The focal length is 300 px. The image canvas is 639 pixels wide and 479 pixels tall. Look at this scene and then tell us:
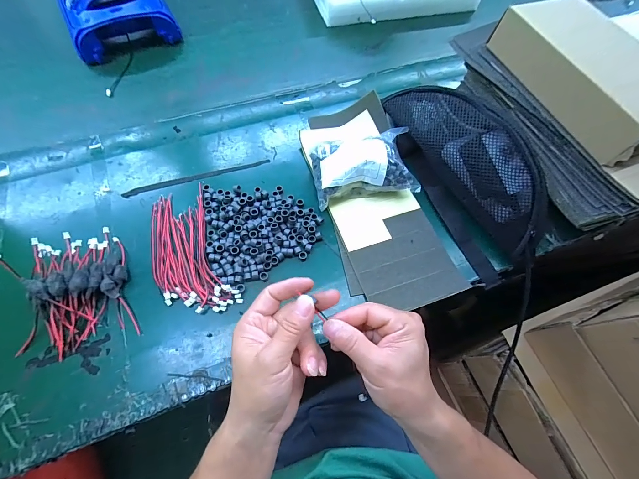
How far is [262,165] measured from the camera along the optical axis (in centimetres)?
44.0

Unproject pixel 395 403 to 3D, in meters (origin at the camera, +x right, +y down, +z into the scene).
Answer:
(0.060, 0.131, 0.240)

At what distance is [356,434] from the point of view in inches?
15.38

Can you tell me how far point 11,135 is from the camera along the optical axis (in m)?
0.44

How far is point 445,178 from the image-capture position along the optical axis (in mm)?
417

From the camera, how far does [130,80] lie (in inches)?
19.76

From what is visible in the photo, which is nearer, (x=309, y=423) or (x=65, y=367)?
(x=65, y=367)

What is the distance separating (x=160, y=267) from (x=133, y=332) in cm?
7.6

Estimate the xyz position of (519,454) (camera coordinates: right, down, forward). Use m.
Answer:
(0.351, 0.377, 0.531)

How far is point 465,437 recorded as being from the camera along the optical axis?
0.827 feet

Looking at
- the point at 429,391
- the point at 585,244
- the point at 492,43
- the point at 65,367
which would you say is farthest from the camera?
the point at 585,244

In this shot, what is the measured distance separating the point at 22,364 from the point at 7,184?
9.59 inches

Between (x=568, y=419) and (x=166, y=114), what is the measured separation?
810 mm

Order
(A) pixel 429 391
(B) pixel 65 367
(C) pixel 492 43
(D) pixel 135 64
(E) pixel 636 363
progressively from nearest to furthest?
(A) pixel 429 391
(B) pixel 65 367
(E) pixel 636 363
(C) pixel 492 43
(D) pixel 135 64

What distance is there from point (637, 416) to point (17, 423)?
2.314 feet

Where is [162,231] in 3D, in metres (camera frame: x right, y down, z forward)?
(-0.198, -0.010, 0.381)

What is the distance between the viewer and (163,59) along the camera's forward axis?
0.53m

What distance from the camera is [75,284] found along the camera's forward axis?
1.050ft

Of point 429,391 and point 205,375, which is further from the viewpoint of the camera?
point 205,375

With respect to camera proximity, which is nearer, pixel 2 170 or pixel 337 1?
pixel 2 170

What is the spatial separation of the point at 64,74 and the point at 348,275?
573 millimetres

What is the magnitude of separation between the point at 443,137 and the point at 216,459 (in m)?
0.43

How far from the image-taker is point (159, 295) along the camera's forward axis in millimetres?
345
